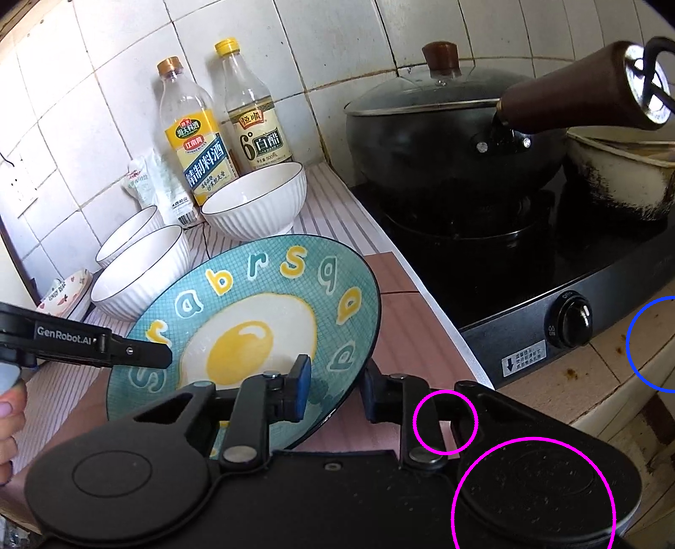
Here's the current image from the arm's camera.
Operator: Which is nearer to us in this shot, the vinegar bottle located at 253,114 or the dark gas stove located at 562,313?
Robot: The dark gas stove, by the look of it.
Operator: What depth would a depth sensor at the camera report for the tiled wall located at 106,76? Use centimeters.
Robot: The depth is 31.1 centimeters.
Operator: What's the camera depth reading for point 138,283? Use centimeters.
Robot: That's 22.4 centimeters.
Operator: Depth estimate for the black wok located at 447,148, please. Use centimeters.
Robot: About 22.8 centimeters from the camera.
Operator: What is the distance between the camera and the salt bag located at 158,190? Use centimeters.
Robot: I'd estimate 41.9 centimeters.
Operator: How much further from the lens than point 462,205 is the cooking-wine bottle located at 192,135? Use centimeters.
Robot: Estimated 9.1 centimeters.
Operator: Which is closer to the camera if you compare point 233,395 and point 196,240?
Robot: Looks like point 233,395.
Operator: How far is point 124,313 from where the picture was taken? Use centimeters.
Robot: Somewhere near 23.4 centimeters.
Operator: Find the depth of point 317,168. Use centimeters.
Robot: Depth: 46.5 centimeters.
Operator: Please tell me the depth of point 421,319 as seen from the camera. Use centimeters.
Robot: Depth: 18.0 centimeters.
